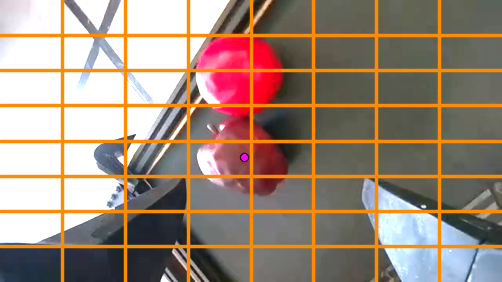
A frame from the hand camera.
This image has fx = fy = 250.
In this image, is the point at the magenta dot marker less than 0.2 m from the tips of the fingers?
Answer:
yes
